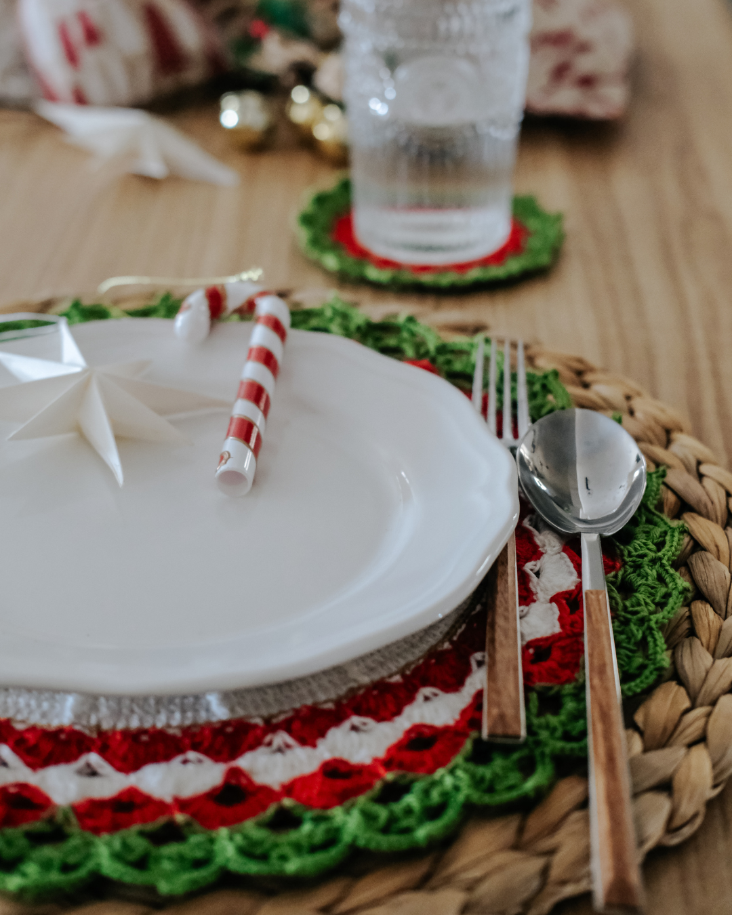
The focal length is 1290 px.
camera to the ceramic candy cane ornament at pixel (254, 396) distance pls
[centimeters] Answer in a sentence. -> From the lens, the ceramic candy cane ornament at pixel (254, 396) is about 44.6 centimeters away.
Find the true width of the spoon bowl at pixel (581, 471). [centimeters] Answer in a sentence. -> Measured across, the spoon bowl at pixel (581, 471) comes to 4.4 centimeters.
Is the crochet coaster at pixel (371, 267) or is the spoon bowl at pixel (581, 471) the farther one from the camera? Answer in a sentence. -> Of the crochet coaster at pixel (371, 267) and the spoon bowl at pixel (581, 471), the one farther from the camera is the crochet coaster.
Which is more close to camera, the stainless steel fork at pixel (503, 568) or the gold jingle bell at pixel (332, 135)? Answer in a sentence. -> Depth-wise, of the stainless steel fork at pixel (503, 568) and the gold jingle bell at pixel (332, 135), the nearer is the stainless steel fork.
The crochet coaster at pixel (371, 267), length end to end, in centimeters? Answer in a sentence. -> The longest side of the crochet coaster at pixel (371, 267) is approximately 12.0 centimeters.
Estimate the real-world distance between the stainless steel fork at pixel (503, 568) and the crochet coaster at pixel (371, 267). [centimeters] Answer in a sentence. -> A straight line from the stainless steel fork at pixel (503, 568) to the crochet coaster at pixel (371, 267) would be 22.1 centimeters long.
